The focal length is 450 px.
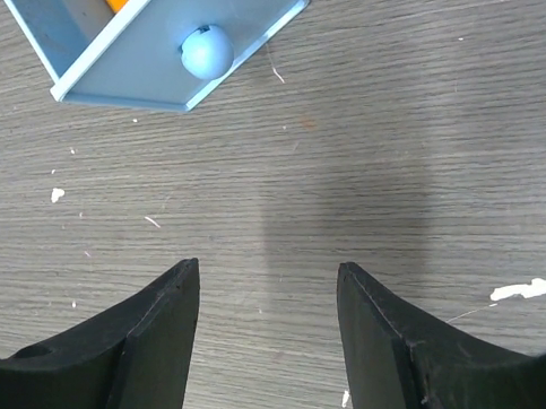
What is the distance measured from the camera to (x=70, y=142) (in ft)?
0.779

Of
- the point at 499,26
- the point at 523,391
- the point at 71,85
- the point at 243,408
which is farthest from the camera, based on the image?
the point at 243,408

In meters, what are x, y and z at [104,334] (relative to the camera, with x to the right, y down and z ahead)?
(-0.032, 0.025, 0.084)

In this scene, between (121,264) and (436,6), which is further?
(121,264)

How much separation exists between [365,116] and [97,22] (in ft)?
0.373

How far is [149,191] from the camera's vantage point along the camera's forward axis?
221 millimetres

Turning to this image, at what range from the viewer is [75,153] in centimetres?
23.7

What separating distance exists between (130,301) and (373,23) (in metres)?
0.137

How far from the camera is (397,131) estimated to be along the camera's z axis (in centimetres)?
17.4

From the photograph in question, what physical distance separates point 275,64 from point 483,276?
0.392 ft

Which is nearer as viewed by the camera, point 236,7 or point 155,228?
point 236,7

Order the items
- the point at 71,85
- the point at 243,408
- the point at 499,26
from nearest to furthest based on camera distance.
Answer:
the point at 71,85 → the point at 499,26 → the point at 243,408

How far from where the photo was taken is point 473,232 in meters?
0.168

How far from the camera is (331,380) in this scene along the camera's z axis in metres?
0.196

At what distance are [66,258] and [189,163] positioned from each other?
0.099m

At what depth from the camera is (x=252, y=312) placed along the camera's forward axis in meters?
0.207

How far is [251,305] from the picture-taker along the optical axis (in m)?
0.207

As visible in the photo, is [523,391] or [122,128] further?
[122,128]

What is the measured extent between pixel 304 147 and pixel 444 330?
0.116 m

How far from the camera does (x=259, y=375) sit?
21.0 cm

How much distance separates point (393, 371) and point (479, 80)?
12.5 centimetres

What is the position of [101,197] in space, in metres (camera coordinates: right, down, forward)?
(-0.090, -0.004, 0.234)

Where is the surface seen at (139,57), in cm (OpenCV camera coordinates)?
(-4.4, -4.9, 14.8)
